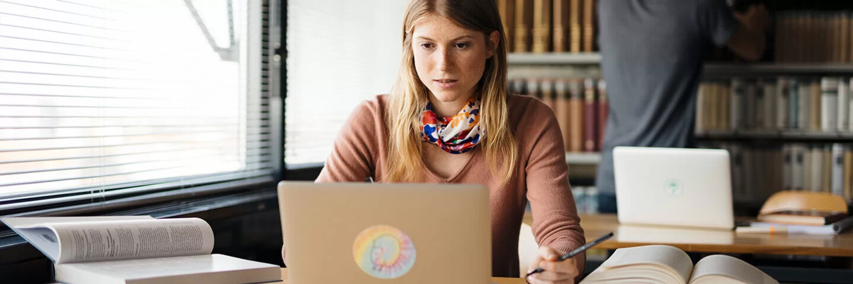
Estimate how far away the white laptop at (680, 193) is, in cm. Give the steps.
Edge pixels: (615, 186), (732, 189)
Actual span ~ 34.6 cm
Apparent span = sqrt((732 - 615)**2 + (189 - 186)**2) = 117 px
Focal length ~ 760 px
Distance = focal length * actual span / apparent span = 760 * 34.6 / 117 = 224.8 cm
